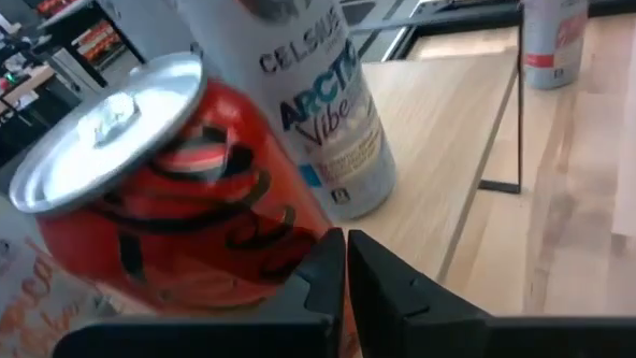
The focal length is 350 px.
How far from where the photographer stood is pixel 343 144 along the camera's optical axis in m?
0.155

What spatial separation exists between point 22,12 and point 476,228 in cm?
306.5

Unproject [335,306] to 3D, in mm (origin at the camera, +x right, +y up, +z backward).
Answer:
(3, -22, -60)

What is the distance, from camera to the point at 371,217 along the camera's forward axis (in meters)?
0.190

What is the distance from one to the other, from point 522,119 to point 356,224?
11.28 inches

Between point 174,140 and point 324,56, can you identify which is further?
point 324,56

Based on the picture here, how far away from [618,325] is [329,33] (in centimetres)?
12.0

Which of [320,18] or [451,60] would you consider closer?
[320,18]

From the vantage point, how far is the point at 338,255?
0.276ft

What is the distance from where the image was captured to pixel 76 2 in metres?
2.412

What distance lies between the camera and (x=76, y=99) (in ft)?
7.615

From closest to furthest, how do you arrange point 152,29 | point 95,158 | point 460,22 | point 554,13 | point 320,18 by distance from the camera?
point 95,158, point 320,18, point 152,29, point 554,13, point 460,22

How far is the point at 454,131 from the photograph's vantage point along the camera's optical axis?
20.8cm

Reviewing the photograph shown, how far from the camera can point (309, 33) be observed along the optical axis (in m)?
0.123

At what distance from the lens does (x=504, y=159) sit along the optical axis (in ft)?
1.171

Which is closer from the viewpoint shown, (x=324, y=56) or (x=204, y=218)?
(x=204, y=218)

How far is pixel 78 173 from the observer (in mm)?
74

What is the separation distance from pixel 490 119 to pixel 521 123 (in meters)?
0.205

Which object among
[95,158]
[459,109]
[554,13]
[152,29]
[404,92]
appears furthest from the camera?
[554,13]

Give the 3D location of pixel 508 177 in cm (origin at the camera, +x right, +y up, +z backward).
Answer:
(18.6, 0.1, -34.0)

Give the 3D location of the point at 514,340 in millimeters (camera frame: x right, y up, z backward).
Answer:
(20, -16, -35)

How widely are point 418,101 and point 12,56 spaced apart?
112.07 inches

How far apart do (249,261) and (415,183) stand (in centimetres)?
12.8
